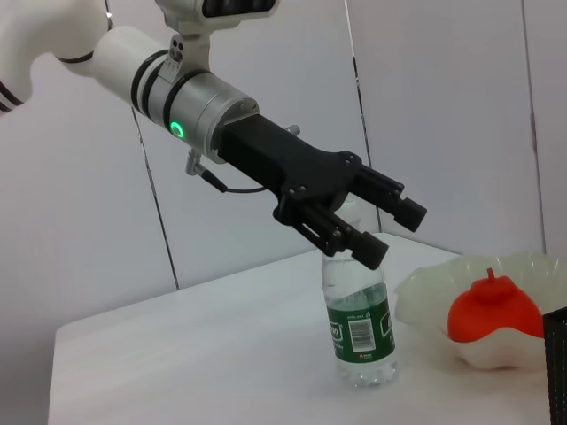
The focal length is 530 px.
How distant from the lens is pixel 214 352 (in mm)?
658

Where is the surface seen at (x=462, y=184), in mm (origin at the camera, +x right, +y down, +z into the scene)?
(252, -43, 790)

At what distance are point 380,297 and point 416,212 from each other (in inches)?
4.52

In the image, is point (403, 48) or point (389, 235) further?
point (389, 235)

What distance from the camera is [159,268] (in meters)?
0.923

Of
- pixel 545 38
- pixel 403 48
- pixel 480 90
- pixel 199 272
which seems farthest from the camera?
pixel 199 272

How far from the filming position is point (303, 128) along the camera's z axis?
966 millimetres

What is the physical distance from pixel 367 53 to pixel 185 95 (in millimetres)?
588

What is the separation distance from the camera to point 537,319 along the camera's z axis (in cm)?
50.6

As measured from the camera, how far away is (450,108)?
77.0 cm

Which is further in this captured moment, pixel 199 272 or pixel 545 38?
pixel 199 272

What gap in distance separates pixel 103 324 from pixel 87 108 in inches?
13.28

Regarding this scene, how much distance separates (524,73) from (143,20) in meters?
0.569

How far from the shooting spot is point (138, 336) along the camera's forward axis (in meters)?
0.755

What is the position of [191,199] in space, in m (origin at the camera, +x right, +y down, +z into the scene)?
(-0.168, -0.024, 0.923)

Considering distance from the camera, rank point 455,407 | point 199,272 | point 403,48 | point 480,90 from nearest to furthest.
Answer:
point 455,407 < point 480,90 < point 403,48 < point 199,272

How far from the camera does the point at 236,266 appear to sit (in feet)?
3.179

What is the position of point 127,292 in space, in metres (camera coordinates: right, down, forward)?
(-0.274, 0.133, 0.911)

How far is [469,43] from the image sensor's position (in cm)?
70.6

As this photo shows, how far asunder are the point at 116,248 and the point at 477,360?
61.4 centimetres

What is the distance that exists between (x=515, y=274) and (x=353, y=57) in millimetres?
516

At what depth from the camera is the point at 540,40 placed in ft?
1.971

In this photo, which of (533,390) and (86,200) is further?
(86,200)
